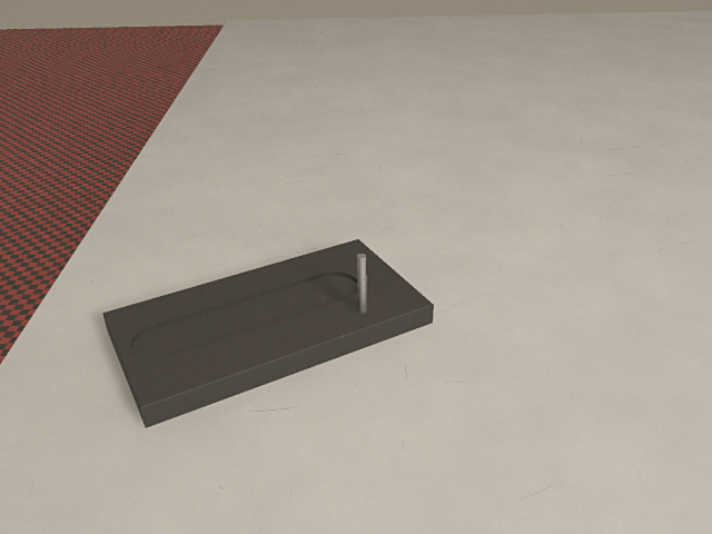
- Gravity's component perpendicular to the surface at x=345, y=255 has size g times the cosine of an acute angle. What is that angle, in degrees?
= 0
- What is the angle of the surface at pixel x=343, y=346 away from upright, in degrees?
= 0
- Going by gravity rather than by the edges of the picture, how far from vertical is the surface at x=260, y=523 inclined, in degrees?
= 90
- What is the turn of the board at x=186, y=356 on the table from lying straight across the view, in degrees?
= 29
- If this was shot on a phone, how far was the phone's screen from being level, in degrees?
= 58
